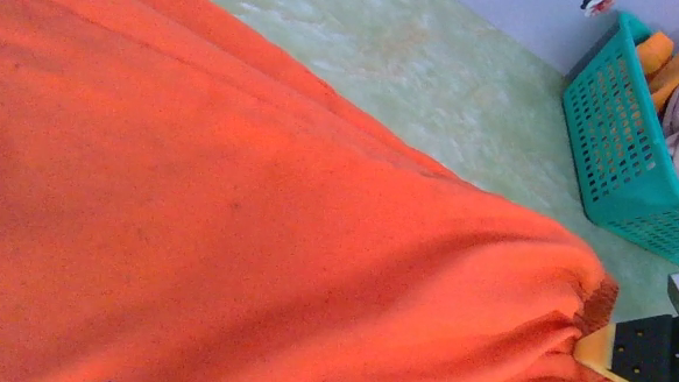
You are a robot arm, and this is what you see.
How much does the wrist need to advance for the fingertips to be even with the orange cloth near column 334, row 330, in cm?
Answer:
Around 13.0 cm to go.
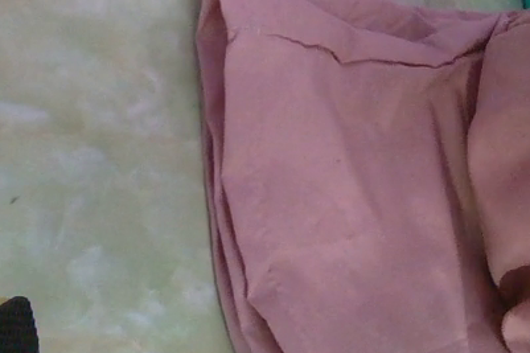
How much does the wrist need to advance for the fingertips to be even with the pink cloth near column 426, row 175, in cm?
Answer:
Around 21.0 cm to go.
